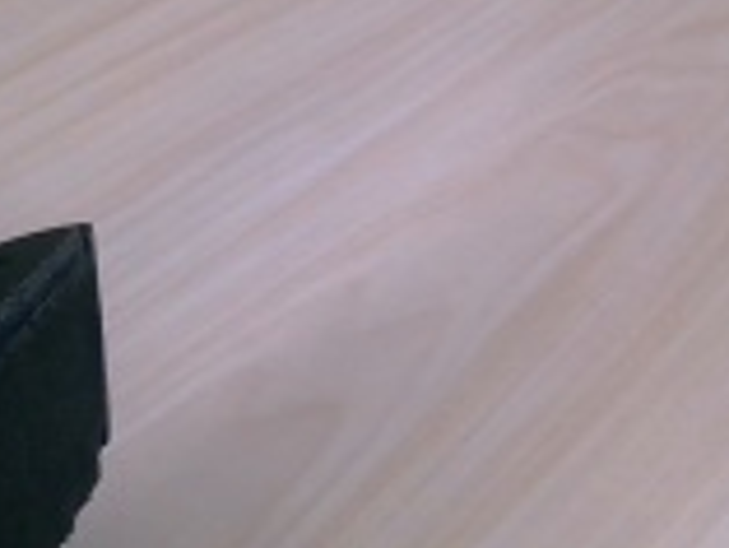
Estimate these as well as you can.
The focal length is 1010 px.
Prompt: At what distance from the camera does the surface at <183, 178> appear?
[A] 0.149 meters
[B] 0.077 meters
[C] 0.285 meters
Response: [C]

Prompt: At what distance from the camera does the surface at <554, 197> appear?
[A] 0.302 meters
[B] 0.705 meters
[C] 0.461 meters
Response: [A]

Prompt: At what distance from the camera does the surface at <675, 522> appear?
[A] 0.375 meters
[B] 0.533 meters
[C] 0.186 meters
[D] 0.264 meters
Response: [D]

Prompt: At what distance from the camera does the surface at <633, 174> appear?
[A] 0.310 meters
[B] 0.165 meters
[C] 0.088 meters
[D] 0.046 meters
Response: [A]

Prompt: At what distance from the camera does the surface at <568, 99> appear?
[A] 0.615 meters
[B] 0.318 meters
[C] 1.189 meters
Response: [B]

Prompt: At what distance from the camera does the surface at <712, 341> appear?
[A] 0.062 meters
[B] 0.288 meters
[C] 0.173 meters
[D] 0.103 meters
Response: [B]

